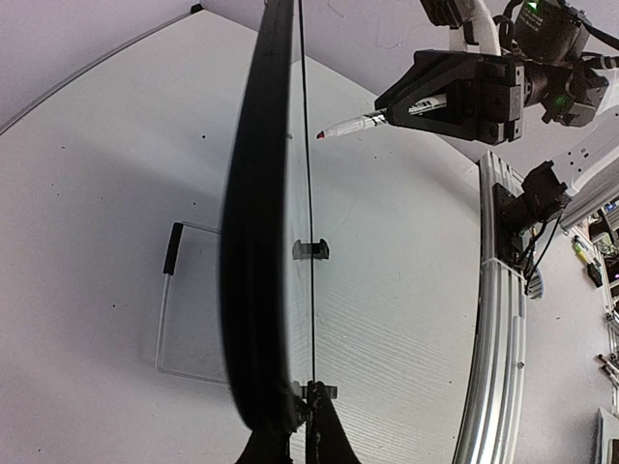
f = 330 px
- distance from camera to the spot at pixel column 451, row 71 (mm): 198
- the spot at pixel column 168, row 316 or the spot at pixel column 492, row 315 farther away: spot at pixel column 492, row 315
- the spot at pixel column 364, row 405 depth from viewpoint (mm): 309
